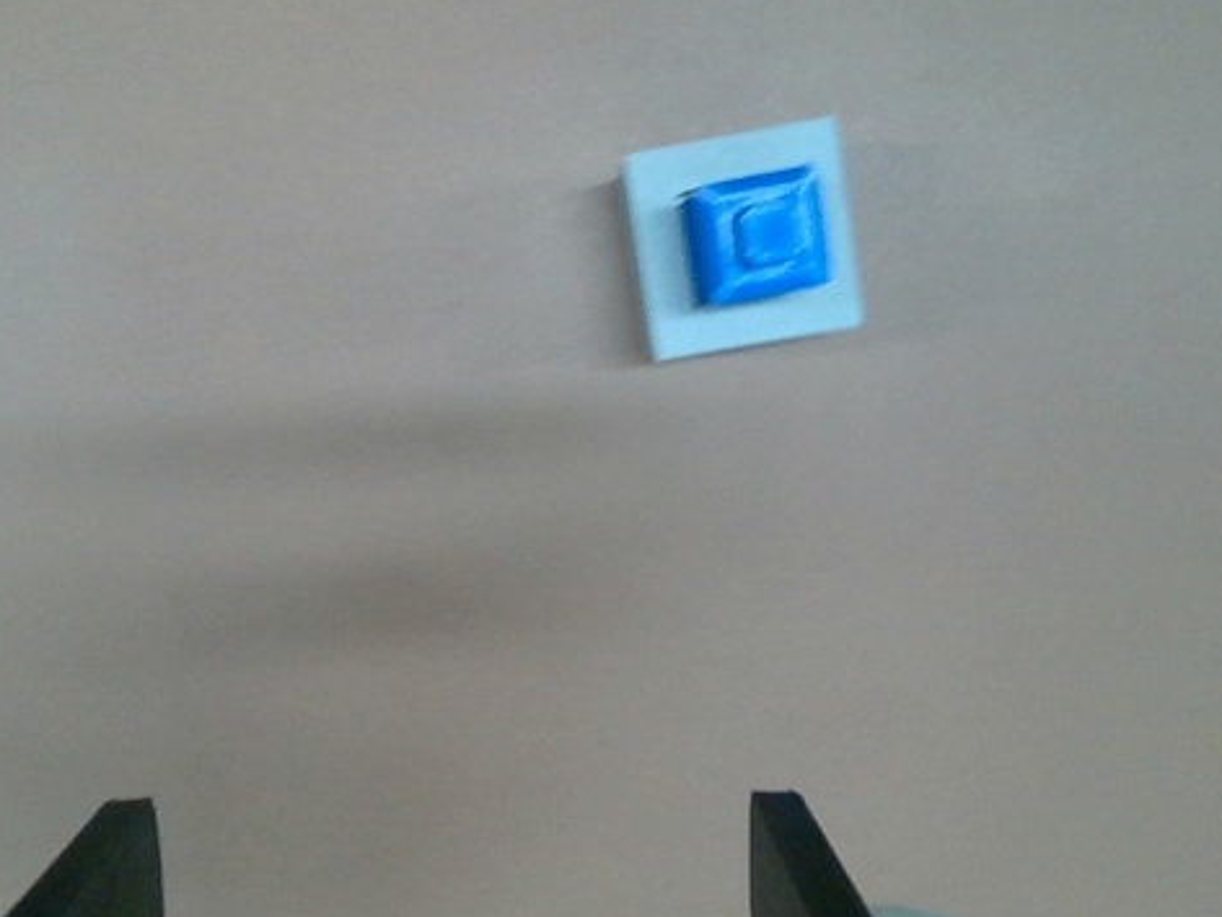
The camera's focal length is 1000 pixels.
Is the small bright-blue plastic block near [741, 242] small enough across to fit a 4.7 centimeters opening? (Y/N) N
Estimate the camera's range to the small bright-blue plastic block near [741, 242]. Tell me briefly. The camera is separated from the small bright-blue plastic block near [741, 242] by 41.3 centimeters.
